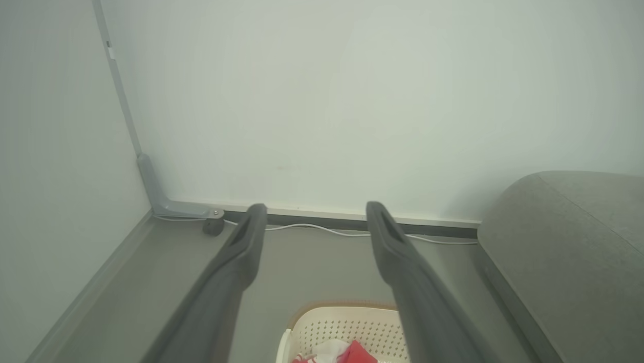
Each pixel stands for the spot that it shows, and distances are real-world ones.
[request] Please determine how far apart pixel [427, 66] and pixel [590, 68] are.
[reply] Approx. 40.5cm
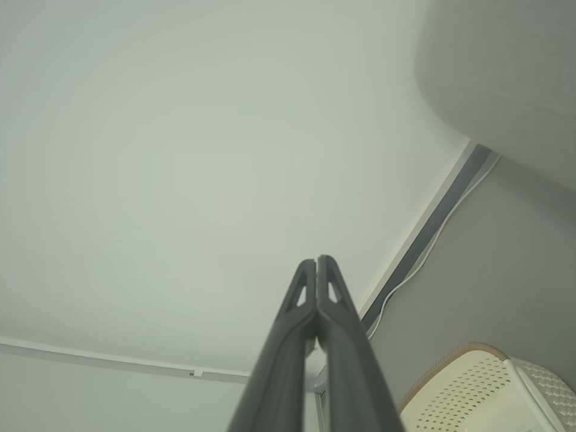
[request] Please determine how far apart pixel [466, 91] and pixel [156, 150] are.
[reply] Approx. 55.9cm
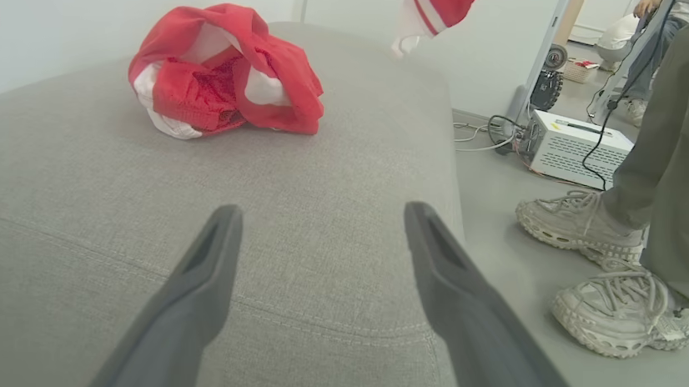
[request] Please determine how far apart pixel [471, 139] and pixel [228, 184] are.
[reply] Approx. 129.7cm
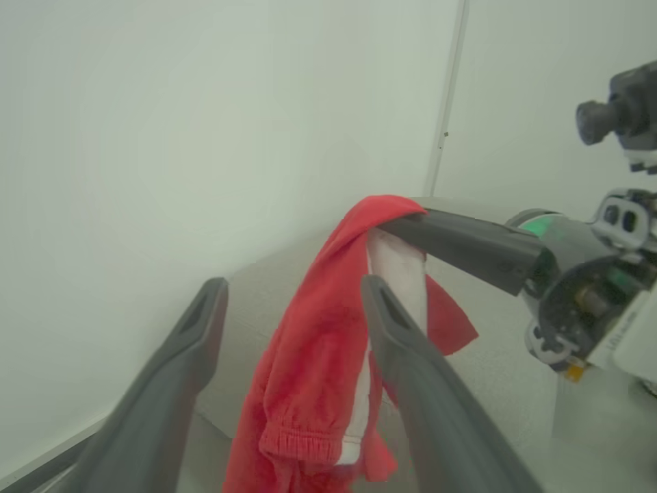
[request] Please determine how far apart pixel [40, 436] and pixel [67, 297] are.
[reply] Approx. 27.1cm
